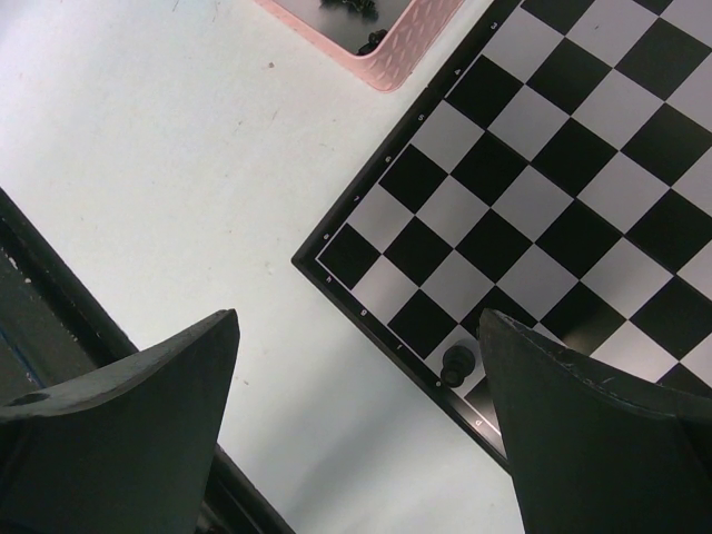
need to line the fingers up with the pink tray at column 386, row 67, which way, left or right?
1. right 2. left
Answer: 1. right
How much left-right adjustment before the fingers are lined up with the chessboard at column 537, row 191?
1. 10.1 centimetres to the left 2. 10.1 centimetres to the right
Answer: 2. 10.1 centimetres to the right
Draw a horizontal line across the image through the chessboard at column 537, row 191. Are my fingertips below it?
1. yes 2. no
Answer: 1. yes
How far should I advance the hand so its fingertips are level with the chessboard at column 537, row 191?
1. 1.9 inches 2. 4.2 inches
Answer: 2. 4.2 inches
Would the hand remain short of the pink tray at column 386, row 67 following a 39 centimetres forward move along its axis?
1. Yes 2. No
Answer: 2. No
